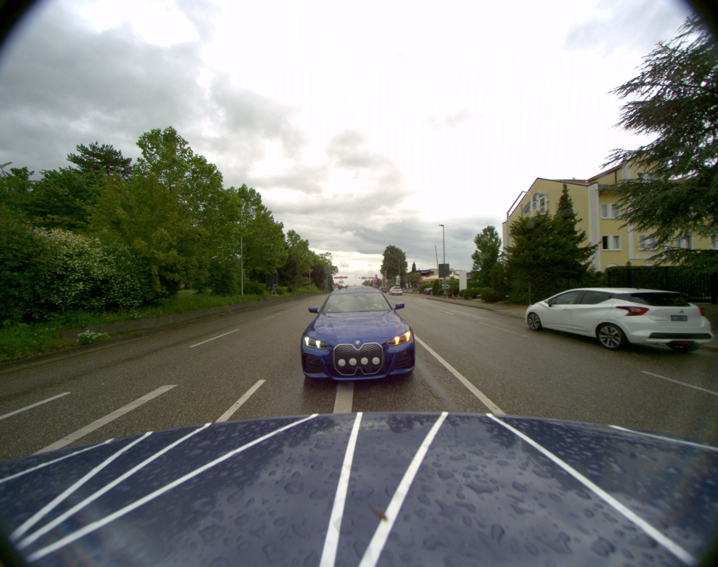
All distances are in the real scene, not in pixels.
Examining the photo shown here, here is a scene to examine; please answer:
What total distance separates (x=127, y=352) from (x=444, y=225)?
30.1 meters

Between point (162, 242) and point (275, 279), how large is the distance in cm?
1695

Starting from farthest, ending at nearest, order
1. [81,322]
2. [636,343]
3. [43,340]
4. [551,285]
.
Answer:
[551,285], [81,322], [43,340], [636,343]

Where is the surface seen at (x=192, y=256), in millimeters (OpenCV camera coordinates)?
(-8224, -1471, 12352)

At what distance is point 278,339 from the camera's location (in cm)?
841

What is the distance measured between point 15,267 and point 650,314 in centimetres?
1592

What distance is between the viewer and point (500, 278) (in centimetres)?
1707

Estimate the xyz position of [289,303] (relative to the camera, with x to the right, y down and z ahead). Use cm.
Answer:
(-766, 187, 2730)

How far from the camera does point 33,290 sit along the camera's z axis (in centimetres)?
739

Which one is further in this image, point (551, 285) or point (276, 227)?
point (276, 227)

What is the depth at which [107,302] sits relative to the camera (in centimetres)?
946

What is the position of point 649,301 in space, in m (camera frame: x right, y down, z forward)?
(5.90, 0.32, 5.15)

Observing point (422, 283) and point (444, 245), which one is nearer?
point (444, 245)

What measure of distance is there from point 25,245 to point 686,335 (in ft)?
50.8

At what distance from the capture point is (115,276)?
9.37m

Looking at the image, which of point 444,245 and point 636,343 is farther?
point 444,245

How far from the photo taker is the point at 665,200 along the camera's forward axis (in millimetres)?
7940

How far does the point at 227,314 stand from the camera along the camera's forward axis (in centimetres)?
1643

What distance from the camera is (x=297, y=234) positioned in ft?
144

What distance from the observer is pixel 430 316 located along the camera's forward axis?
517 inches

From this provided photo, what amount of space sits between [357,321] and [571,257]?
16.6 m

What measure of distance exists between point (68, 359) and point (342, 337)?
830 cm

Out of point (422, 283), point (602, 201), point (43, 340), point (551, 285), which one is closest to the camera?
point (43, 340)
